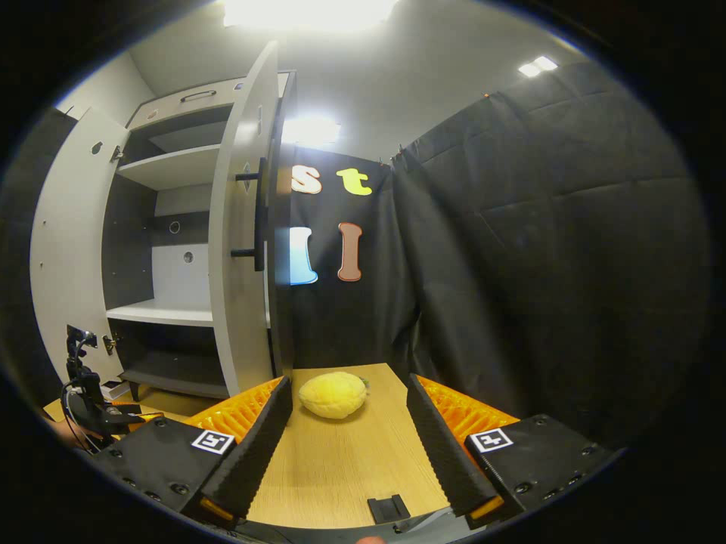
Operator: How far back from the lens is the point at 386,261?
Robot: approx. 47.6in
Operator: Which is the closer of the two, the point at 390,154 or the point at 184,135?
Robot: the point at 184,135
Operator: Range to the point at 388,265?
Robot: approx. 47.5in
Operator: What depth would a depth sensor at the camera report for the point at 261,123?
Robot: approx. 11.4in
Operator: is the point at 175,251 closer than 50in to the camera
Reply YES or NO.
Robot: YES
